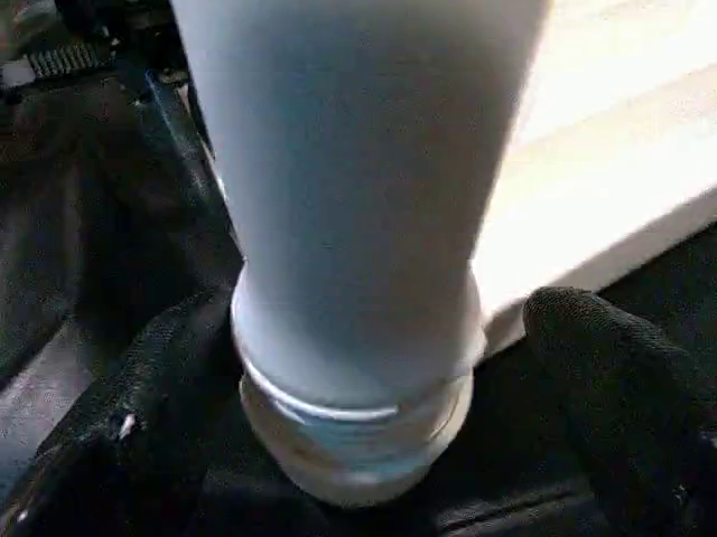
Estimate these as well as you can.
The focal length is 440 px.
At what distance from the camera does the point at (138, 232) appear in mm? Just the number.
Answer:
195
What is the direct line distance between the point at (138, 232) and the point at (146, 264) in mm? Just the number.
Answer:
20
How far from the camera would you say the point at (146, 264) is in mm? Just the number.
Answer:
183
